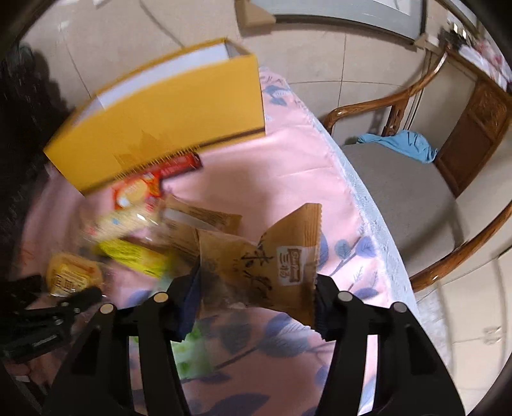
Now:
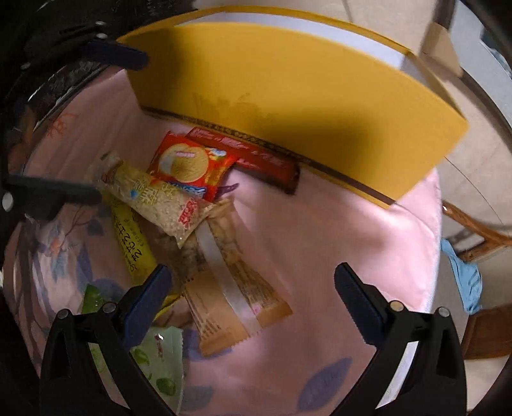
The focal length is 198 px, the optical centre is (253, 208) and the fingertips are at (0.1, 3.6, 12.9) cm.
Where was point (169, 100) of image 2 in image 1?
[99, 170]
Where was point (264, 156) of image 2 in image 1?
[174, 161]
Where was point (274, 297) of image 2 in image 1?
[226, 215]
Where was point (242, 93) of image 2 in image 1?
[140, 133]
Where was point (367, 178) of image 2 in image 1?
[237, 128]
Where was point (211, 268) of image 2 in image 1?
[182, 222]
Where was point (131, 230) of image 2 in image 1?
[126, 245]
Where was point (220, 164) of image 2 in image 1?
[153, 181]
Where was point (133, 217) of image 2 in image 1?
[122, 240]
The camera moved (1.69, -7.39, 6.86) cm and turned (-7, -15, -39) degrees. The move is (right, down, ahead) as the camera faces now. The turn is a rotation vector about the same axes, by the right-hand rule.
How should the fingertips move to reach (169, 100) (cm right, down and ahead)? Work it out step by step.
Same point in image 1: (99, 170)
Lens distortion: too large to triangulate
Estimated depth ~ 17.5 cm
Right of the camera ~ -9.0 cm
Down from the camera ~ -11.5 cm
From the fingertips = (right, down, depth) - fingertips = (-9.0, -11.5, 17.5) - (0.1, 3.6, 12.9) = (-9.1, -15.1, 4.6) cm
Between the fingers? no
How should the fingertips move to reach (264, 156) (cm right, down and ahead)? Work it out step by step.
Same point in image 1: (174, 161)
Lens distortion: too large to triangulate
Estimated depth ~ 16.7 cm
Right of the camera = (x - centre x) * depth / focal length = (264 - 253) * 16.7 / 198 = 0.9 cm
Down from the camera = (y - centre y) * depth / focal length = (156 - 208) * 16.7 / 198 = -4.4 cm
From the fingertips = (right, down, depth) - fingertips = (0.9, -4.4, 16.7) - (0.1, 3.6, 12.9) = (0.8, -8.0, 3.8) cm
Between the fingers? no
